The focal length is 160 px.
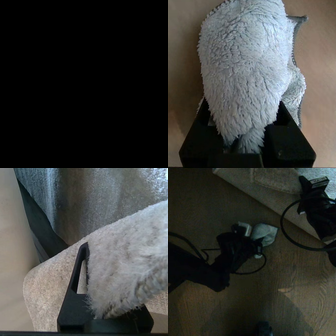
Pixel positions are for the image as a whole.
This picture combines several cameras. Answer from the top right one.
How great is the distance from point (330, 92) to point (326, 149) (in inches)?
3.22

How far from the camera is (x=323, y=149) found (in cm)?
21.9

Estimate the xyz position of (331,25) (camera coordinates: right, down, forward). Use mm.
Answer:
(78, -58, 175)

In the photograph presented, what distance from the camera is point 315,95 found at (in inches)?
7.47

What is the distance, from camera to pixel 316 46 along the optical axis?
173 millimetres

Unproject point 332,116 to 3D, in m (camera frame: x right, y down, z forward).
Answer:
(0.093, 0.038, 0.208)

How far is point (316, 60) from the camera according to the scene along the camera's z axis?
176 mm

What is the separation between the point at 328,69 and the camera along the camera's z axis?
0.18 meters

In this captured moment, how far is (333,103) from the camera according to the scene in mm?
198

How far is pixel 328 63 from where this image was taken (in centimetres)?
17.9

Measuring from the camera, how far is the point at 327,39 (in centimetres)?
17.5

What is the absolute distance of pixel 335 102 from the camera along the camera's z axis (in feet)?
0.66

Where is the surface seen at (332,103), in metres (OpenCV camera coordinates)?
(0.088, 0.022, 0.198)
